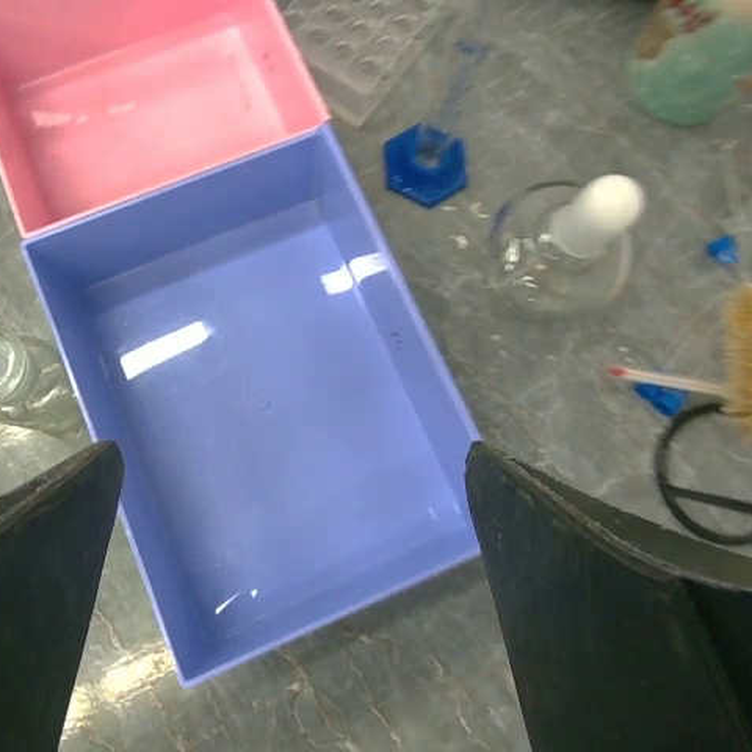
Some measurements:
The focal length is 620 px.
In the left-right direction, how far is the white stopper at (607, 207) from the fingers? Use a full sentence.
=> The side-to-side move that centers the gripper on the white stopper at (607, 207) is 14.3 centimetres to the right.
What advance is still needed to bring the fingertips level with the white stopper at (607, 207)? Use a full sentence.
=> The axial distance from the jaws to the white stopper at (607, 207) is 15.7 centimetres.
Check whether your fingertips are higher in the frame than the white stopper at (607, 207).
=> No.
